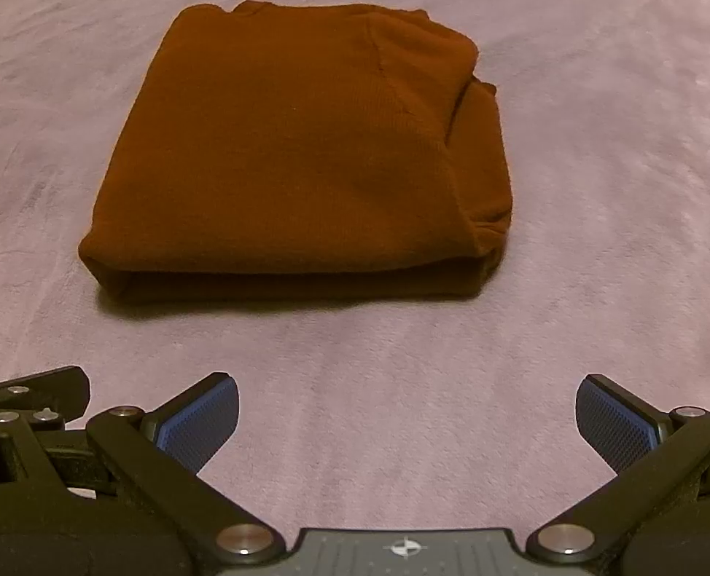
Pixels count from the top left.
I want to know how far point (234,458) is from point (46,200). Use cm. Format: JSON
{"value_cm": 25.1}

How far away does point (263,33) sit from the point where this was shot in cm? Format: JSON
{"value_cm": 37.2}

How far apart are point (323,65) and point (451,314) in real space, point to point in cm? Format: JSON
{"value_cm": 17.8}

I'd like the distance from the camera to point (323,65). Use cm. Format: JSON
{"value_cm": 32.7}

